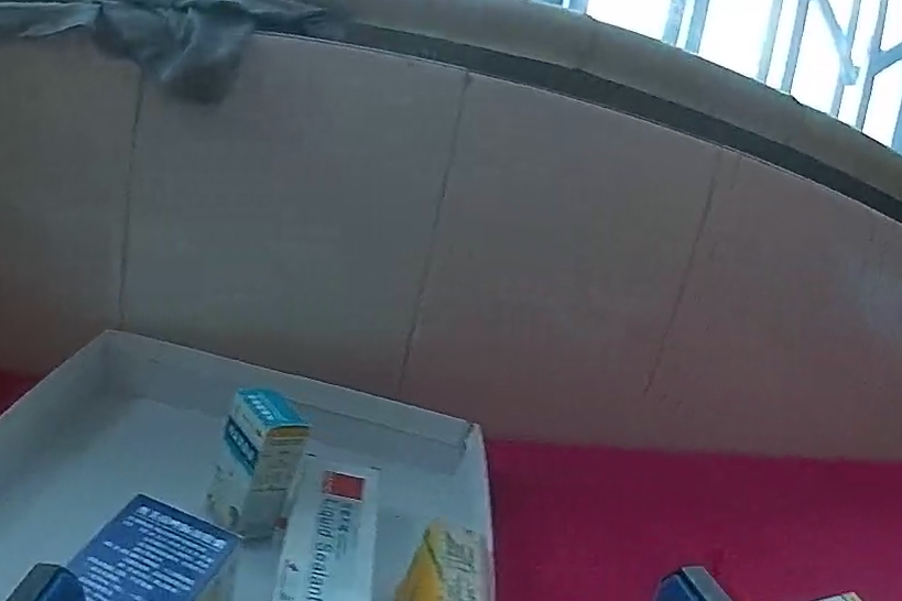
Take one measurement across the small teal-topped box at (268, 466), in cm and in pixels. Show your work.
Physical size: about 4.1 cm
Opposite edges: (220, 453), (297, 475)
Apparent size = sqrt((297 - 220)^2 + (475 - 453)^2) = 80 px
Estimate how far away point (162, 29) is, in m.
0.35
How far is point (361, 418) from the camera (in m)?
0.43
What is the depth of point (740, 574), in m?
0.39
